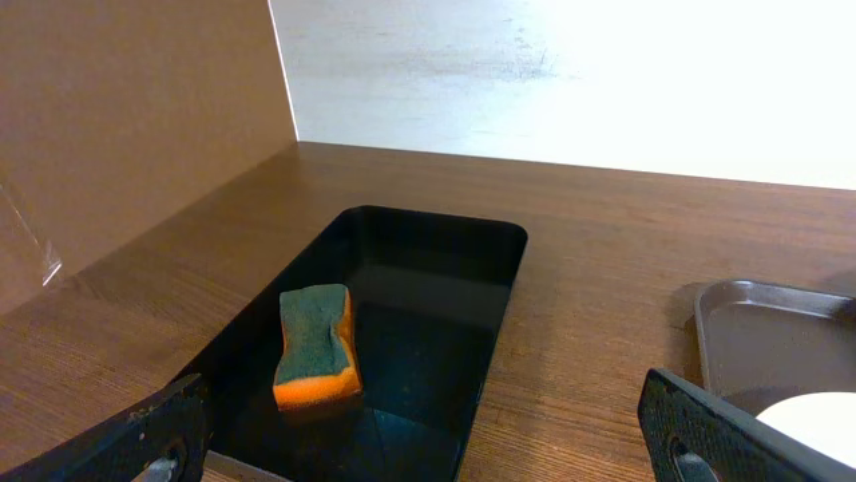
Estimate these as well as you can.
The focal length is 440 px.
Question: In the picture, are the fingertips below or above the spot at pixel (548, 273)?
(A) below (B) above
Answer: (A)

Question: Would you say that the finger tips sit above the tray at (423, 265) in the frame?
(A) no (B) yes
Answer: (A)

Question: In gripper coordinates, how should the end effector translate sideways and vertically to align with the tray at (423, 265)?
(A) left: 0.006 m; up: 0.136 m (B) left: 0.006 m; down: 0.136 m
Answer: (B)

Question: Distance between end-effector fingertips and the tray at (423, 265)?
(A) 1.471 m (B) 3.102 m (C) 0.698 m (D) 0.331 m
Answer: (D)

